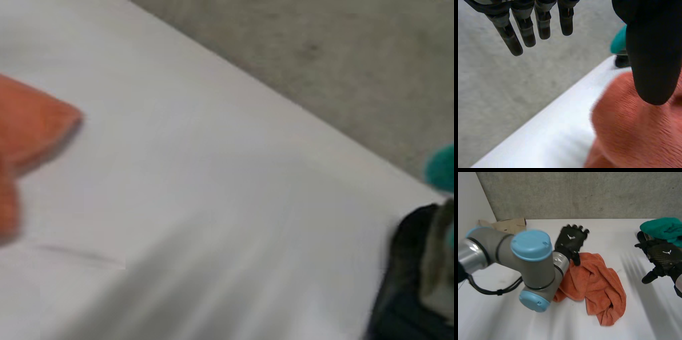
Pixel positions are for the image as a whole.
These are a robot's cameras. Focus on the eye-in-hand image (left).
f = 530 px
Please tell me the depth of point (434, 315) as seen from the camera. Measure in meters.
about 0.313 m
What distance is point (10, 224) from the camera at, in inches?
about 10.9 in
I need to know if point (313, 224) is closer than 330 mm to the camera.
no
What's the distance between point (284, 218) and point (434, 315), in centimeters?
about 14.7 cm
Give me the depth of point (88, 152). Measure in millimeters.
about 372 mm
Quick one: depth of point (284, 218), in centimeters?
about 43.1 cm
